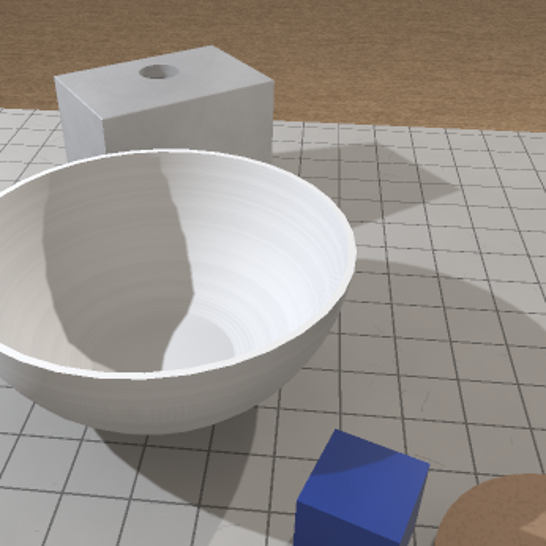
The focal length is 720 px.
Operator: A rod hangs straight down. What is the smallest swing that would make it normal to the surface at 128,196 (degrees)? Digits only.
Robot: 71
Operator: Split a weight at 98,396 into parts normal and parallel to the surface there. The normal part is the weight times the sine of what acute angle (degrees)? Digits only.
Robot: 9
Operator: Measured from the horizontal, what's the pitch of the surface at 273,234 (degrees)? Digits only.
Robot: 64
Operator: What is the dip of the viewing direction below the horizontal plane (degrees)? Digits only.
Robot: 36
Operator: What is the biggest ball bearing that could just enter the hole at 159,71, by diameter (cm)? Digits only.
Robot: 2
